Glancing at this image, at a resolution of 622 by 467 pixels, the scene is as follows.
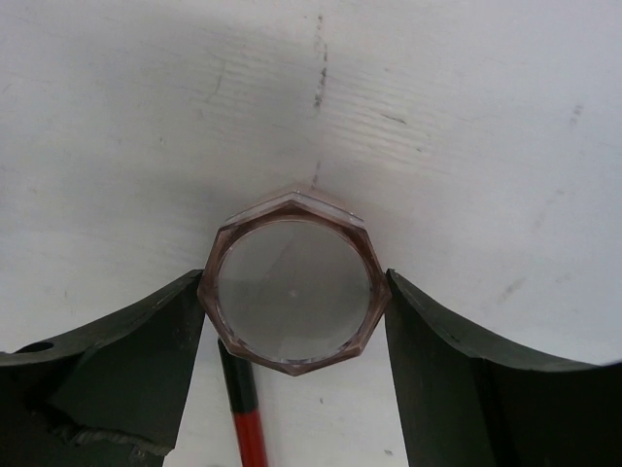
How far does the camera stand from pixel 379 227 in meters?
0.165

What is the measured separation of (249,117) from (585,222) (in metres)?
0.154

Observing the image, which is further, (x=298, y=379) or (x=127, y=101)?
(x=298, y=379)

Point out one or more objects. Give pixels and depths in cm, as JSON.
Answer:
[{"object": "red tube", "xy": [243, 418], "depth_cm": 18.0}, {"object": "small jar", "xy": [292, 297], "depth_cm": 13.0}]

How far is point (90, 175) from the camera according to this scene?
0.503 feet

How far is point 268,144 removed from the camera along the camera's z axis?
0.501 ft

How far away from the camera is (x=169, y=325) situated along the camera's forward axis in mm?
110

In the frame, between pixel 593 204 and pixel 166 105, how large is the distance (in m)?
0.185

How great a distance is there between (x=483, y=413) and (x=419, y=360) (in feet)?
0.121

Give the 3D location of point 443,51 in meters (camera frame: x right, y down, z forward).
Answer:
(0.051, -0.072, 0.145)

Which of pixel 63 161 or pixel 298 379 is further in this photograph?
pixel 298 379

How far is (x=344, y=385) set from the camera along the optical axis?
190mm

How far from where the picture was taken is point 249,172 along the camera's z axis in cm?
15.6

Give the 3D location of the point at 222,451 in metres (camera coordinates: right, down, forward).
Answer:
(-0.047, 0.112, 0.199)

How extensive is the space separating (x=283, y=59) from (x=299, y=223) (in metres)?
0.066

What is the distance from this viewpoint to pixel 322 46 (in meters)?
0.142

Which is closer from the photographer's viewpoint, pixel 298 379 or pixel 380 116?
pixel 380 116

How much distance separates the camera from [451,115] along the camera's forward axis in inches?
5.99
